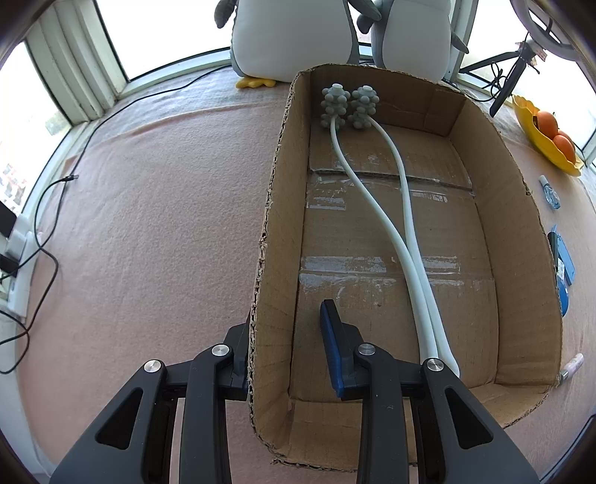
1. From where this photo was taken, how far away is point (118, 309) (centimeters)? Leave out the unit.
13.9
2. From where this photo was taken, how far away is point (465, 176) (centimeters)? Leave out the unit.
16.7
3. From where this photo was taken, how far away is point (189, 140) (centimeters)? Leave out the unit.
21.0
4. From where this photo was taken, how far away is point (223, 331) (centimeters)? Leave out the unit.
13.3
5. From where this photo was taken, how far away is point (278, 225) (centimeters)? Leave out the unit.
10.2
6. From where this photo was taken, how far away is point (178, 289) (centimeters)? Leave out the unit.
14.5
7. what is distance between point (278, 225) and point (178, 289)
Report lengths in centimeters. Leave out the unit.
9.3
